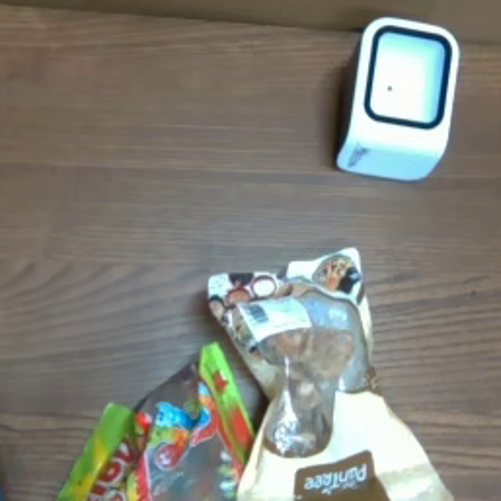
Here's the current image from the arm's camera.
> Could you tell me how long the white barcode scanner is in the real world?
5 inches
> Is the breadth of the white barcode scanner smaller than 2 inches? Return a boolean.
false
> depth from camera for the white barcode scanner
22 inches
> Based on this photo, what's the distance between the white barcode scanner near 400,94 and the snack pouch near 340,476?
13 inches
